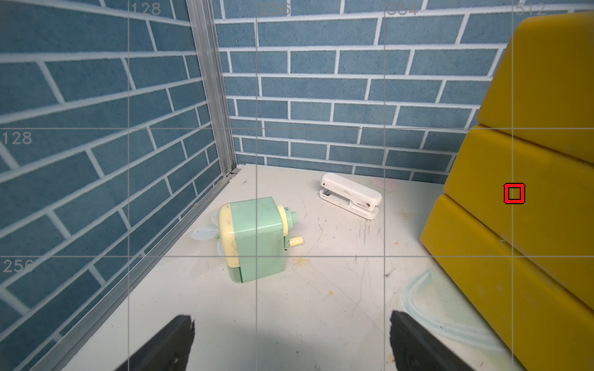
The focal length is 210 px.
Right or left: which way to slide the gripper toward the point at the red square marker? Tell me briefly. Right.
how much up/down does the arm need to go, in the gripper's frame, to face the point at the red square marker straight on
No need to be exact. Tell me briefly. Target offset 13 mm up.
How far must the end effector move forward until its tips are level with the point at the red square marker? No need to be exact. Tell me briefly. Around 97 mm forward.
